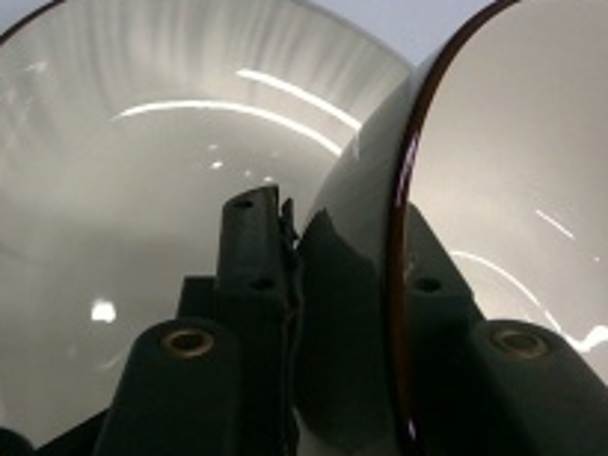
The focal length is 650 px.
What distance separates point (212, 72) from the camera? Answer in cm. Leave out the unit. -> 18.1
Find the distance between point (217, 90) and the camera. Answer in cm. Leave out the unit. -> 18.3
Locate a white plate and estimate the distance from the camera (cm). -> (117, 190), 15.6cm
